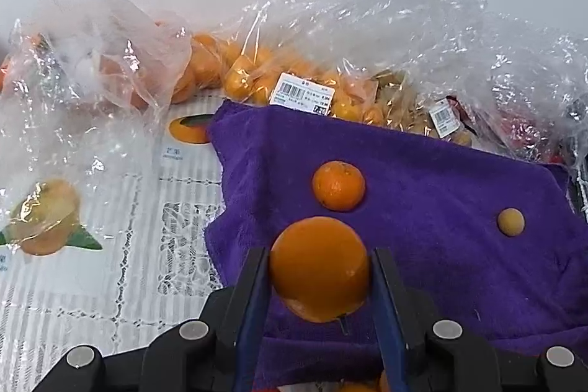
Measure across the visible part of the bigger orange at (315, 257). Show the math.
Real size ≈ 3.2 cm
Opposite edges: (303, 220), (336, 318)
Apparent size = √((336 − 303)² + (318 − 220)²) = 103 px
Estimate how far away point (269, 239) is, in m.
0.251
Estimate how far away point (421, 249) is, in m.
0.299
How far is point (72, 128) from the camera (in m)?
0.258
